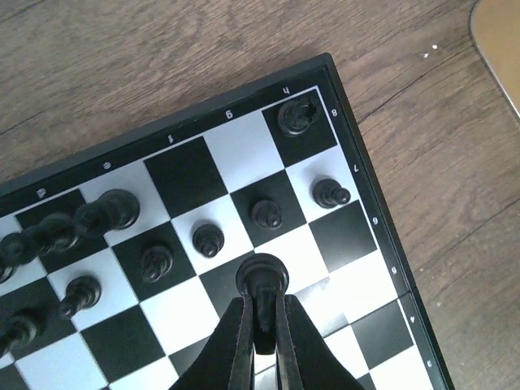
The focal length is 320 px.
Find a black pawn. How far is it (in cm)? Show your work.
Position in the image: (208, 237)
Opposite edges: (198, 251), (218, 228)
Size in the image = √((218 − 198)² + (251 − 228)²) = 30 px
Actual size ≈ 1.5 cm
Depth = focal length × actual size ÷ size in the image = 320 × 1.5 ÷ 30 = 16.0 cm
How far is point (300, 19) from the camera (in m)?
0.177
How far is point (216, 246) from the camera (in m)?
0.158
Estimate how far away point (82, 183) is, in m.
0.149
